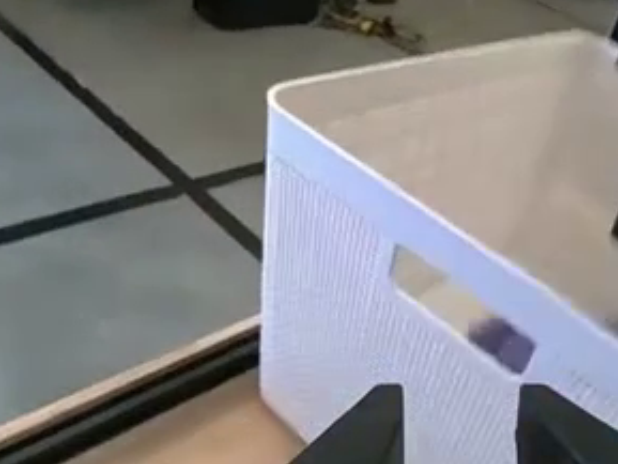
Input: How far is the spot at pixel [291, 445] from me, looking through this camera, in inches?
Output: 17.6 in
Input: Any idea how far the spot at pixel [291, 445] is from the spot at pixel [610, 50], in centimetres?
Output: 40.4 cm
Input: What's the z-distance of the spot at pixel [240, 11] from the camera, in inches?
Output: 135.4 in
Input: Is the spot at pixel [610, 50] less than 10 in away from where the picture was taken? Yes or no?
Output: no
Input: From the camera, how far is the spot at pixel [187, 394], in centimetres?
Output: 46.7 cm
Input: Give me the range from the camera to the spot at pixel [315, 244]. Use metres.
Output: 0.365 m
